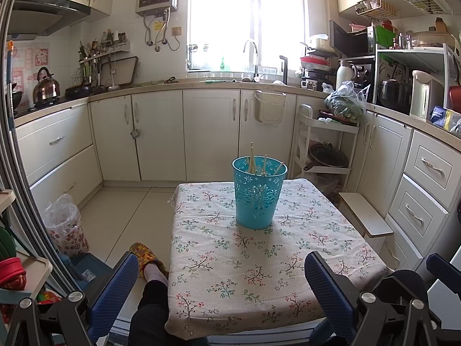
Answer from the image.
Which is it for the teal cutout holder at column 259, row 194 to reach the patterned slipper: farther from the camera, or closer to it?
farther
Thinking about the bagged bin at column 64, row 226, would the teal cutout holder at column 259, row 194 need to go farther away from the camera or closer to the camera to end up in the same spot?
farther
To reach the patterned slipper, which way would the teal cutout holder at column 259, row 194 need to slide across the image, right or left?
left
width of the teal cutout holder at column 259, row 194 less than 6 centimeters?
no
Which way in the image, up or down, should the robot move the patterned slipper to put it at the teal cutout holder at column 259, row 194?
up
